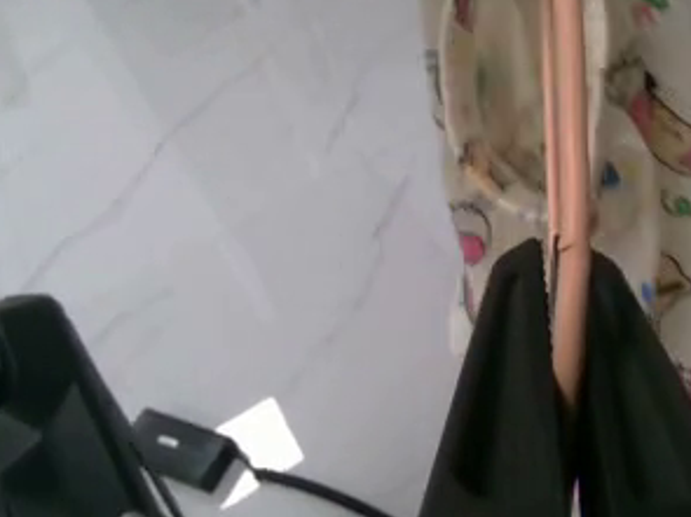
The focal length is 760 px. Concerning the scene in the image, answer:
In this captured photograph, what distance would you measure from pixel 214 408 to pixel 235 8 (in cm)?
147.5

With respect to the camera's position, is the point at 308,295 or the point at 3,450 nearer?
the point at 3,450

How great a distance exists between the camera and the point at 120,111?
2275 mm

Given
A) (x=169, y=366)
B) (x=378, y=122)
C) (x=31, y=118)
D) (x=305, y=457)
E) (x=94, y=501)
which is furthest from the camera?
(x=31, y=118)

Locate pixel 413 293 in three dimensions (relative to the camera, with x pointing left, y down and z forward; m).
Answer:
(-0.141, 0.072, 1.531)

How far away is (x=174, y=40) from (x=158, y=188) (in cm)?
68.0

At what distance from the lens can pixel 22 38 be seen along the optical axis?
2.745 metres

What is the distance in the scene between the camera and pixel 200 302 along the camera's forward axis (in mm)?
1683

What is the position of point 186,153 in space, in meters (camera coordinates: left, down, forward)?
(0.395, -0.269, 2.061)

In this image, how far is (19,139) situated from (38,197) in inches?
12.10

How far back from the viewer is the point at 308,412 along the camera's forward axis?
4.639 feet

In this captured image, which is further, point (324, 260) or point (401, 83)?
point (401, 83)

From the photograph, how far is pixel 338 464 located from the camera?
4.339 ft

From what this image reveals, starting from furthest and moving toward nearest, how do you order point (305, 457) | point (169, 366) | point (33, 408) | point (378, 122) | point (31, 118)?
point (31, 118) → point (378, 122) → point (169, 366) → point (305, 457) → point (33, 408)

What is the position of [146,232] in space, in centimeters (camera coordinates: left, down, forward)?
(45.3, -5.8, 188.9)

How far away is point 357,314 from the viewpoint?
5.041ft

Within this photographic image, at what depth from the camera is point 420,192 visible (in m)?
1.717

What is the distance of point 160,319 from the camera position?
1.685 m

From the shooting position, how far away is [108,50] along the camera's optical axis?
2.531 meters

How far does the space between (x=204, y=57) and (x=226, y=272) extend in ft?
2.939

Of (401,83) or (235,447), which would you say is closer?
(235,447)

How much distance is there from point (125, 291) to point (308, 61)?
0.835 meters

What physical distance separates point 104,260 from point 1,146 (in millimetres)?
681
